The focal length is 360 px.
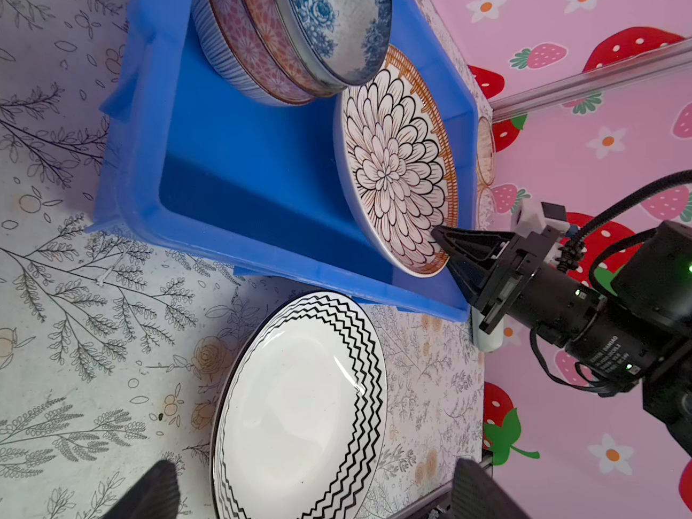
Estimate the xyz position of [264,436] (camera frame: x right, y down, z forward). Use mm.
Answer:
(-70, 140, 292)

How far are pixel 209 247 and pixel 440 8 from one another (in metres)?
0.68

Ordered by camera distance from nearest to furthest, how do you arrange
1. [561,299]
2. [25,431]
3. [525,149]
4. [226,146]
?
1. [25,431]
2. [226,146]
3. [561,299]
4. [525,149]

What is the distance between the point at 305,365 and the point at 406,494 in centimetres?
28.7

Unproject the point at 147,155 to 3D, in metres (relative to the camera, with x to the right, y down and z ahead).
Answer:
(-0.077, -0.037, 0.134)

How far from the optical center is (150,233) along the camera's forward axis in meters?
0.14

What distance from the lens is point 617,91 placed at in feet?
2.56

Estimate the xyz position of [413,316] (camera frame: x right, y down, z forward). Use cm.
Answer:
(9.2, 7.8, 51.6)

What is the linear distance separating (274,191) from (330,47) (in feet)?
0.36

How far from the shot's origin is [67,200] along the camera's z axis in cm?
19.1

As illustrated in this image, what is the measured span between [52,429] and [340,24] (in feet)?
0.99

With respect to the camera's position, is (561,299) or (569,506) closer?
(561,299)

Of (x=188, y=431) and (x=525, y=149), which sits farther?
(x=525, y=149)

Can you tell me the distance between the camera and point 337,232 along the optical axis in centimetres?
37.8

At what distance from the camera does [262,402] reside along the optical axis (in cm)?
29.5

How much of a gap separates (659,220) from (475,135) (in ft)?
1.59

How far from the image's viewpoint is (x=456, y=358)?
64.1 centimetres

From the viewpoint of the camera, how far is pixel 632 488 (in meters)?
0.64

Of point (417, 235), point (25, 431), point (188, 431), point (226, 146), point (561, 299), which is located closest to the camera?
point (25, 431)

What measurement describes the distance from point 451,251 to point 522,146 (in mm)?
621

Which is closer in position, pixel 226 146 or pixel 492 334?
pixel 226 146

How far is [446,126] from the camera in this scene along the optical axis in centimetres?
45.4

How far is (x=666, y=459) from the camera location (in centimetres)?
62.8
